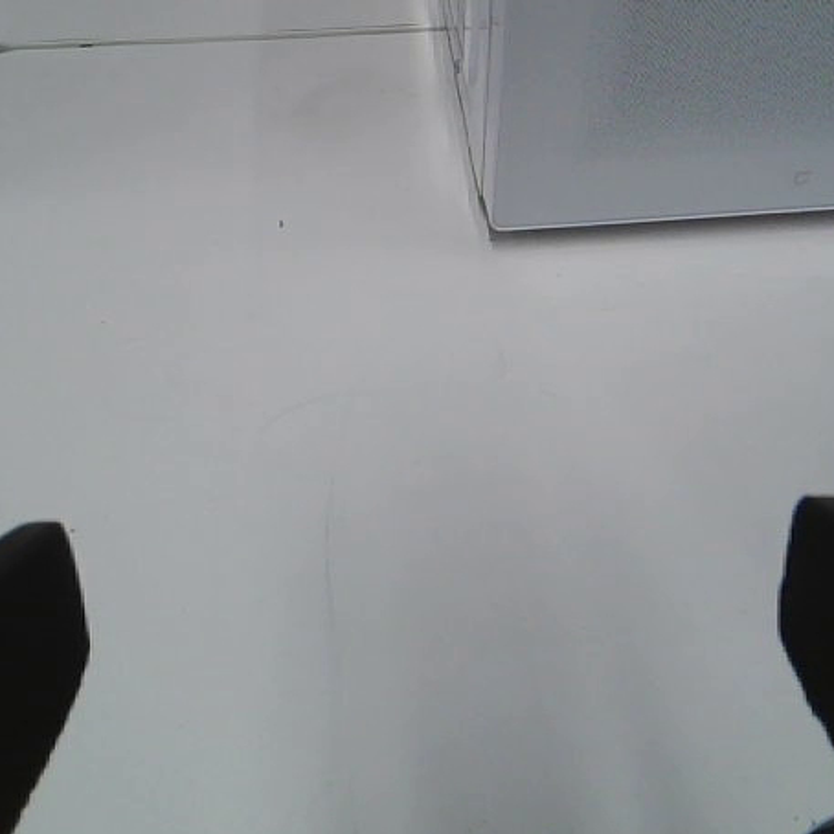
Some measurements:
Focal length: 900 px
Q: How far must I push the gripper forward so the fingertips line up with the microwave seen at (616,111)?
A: The microwave seen at (616,111) is 15.3 in ahead.
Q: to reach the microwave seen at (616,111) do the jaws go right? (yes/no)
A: Yes.
